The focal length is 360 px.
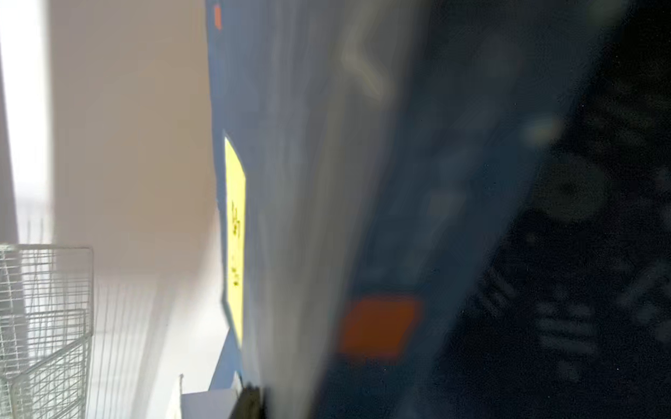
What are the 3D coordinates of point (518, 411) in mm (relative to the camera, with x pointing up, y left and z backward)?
(-41, -39, -87)

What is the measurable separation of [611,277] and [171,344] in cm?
60.6

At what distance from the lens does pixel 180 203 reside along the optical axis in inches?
16.19

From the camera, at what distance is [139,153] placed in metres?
0.36

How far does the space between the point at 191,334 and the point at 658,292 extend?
593mm

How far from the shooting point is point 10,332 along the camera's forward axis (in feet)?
1.27

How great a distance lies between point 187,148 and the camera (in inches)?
14.76

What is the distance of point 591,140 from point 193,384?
0.72 metres

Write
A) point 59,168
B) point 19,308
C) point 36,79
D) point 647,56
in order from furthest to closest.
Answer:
point 19,308 > point 59,168 > point 36,79 > point 647,56

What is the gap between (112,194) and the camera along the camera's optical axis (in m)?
0.37

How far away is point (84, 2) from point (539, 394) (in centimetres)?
36.3

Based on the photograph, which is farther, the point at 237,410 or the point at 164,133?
the point at 164,133

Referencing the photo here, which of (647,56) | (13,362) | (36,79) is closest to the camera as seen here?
(647,56)

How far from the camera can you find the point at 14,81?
27.4cm

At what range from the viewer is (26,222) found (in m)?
0.35

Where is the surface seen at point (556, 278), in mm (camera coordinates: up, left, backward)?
(-13, -44, -82)

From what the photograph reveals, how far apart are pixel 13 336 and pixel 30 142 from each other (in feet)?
0.81

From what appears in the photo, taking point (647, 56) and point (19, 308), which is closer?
point (647, 56)

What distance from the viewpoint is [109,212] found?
15.03 inches

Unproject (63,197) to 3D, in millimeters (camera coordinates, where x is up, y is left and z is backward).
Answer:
(11, 292, -350)

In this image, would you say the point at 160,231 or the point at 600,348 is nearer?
the point at 600,348

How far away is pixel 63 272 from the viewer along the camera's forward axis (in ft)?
1.28

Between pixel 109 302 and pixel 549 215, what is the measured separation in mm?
530
